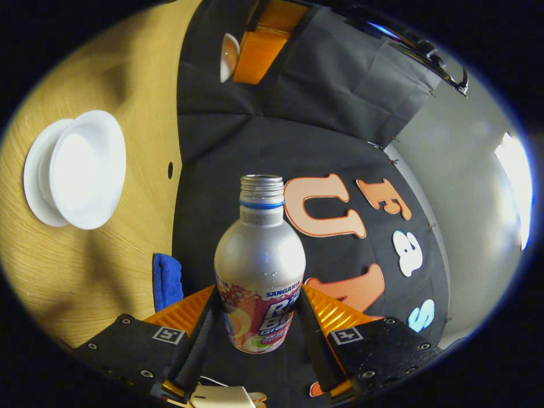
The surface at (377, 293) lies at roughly 49 cm from the camera.
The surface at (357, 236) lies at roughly 63 cm from the camera.
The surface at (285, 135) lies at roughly 81 cm from the camera.
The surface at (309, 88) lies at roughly 77 cm from the camera.
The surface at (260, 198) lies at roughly 10 cm from the camera.
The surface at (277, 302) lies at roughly 10 cm from the camera.
